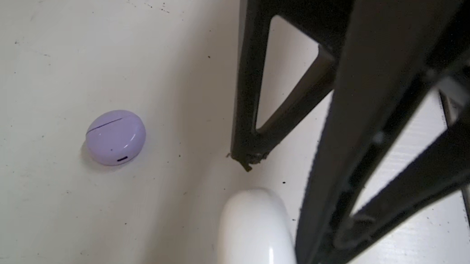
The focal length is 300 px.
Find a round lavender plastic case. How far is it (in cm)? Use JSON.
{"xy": [117, 130], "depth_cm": 26.1}
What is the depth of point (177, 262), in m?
0.221
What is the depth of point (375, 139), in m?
0.065
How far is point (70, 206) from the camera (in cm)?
24.6
